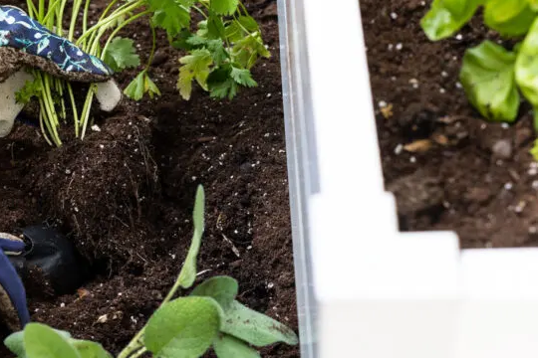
| the plant root ball distance from viewpoint | 1161 mm |
| depth of the spot at 462,103 | 896 mm |
| depth to the spot at 78,268 | 1156 mm |
| camera depth of the spot at 493,261 | 795 mm |
| the spot at 43,235 range from camera | 1149 mm |
